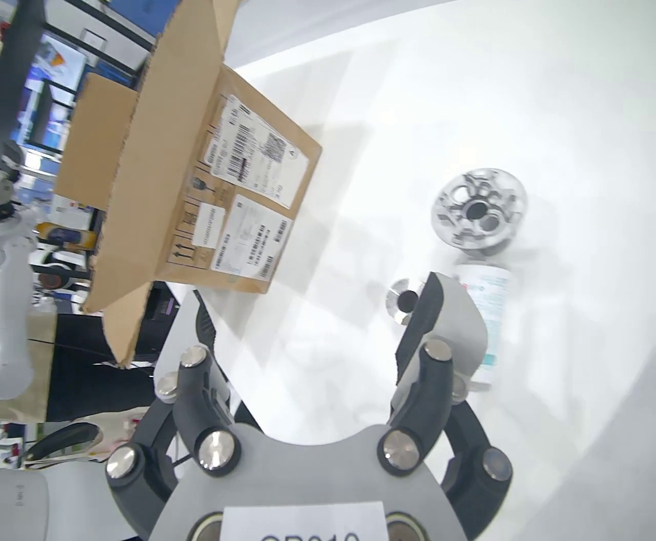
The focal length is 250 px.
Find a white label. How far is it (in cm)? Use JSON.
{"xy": [247, 152], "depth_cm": 27.0}
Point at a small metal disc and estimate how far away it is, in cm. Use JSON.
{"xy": [404, 293], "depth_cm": 19.9}
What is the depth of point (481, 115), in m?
0.22
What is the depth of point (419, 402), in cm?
6.8
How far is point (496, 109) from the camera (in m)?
0.22
